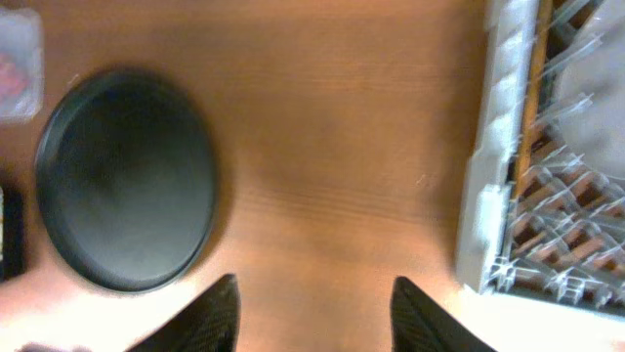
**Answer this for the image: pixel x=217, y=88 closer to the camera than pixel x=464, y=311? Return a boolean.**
False

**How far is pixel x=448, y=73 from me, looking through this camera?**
397mm.

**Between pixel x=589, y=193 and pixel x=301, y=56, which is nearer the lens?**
Pixel x=589, y=193.

